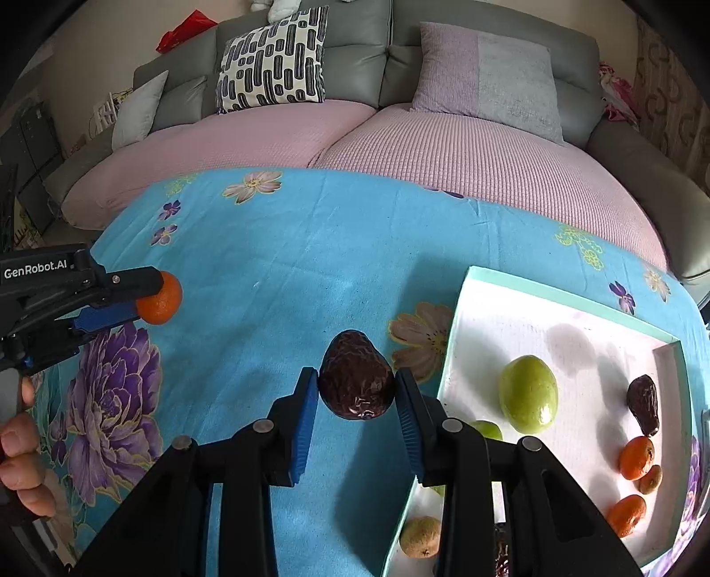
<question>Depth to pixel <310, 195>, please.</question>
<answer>It's about 30 centimeters away.</answer>
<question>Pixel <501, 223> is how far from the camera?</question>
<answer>I'd estimate 26 centimeters.</answer>
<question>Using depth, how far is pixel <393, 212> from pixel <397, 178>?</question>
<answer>About 11 centimeters apart.</answer>
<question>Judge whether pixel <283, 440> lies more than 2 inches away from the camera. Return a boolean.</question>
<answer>true</answer>
